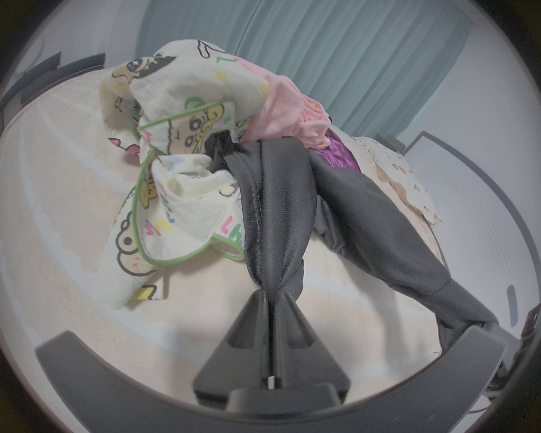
So how far away from us is the spot at pixel (236, 223) in this picture?
=> about 83 millimetres
How far away does the spot at pixel (237, 270) sit from the point where this was shot?
=> about 101 millimetres
From where this photo was taken, how far away is the spot at pixel (292, 114)?
=> about 147 millimetres
Camera distance of the spot at pixel (214, 183)?
=> about 84 millimetres
What's the range from the camera to the spot at pixel (330, 207)?
=> about 149 millimetres
